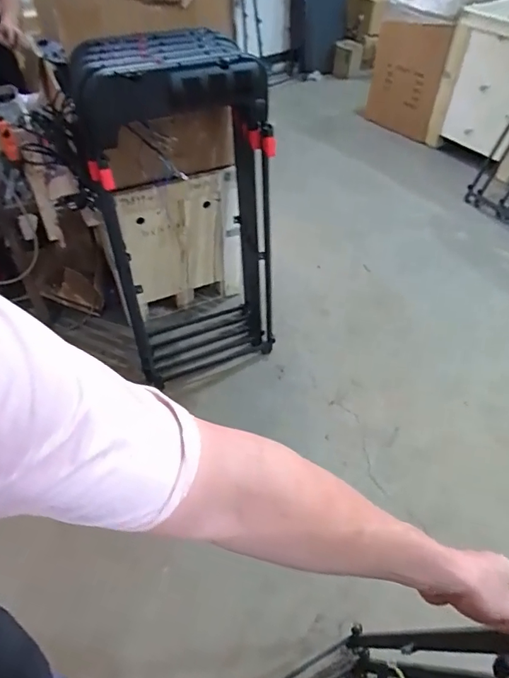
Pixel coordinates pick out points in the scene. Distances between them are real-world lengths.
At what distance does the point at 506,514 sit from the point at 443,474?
0.736 feet

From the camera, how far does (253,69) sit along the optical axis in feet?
3.98

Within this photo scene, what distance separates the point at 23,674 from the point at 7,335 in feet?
2.57

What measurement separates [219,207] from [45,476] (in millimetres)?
1643

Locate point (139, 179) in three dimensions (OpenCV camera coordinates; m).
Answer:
(-0.415, -0.573, 1.681)

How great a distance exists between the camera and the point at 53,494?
0.28m

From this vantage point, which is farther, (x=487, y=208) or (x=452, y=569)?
(x=487, y=208)

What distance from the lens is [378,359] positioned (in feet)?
6.27

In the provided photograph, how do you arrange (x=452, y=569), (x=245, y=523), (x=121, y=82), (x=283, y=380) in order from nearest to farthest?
(x=245, y=523), (x=452, y=569), (x=121, y=82), (x=283, y=380)

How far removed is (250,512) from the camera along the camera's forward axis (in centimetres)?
37.5

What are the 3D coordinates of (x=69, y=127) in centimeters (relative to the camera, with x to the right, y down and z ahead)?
(-54.1, -61.6, 136.1)

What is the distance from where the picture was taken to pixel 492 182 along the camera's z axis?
2537mm

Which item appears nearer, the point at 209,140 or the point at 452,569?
the point at 452,569

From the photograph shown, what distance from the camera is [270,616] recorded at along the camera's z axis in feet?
4.16

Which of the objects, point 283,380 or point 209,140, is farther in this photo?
point 283,380

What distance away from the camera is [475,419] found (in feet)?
5.89

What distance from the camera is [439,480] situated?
5.490 feet

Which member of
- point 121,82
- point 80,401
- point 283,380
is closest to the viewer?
point 80,401

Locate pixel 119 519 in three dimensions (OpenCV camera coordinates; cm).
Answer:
(-8.8, 11.7, 30.6)

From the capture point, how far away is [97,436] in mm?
289

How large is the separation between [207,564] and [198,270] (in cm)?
113.9

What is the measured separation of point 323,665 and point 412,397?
972 mm

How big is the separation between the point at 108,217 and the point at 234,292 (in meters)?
0.83
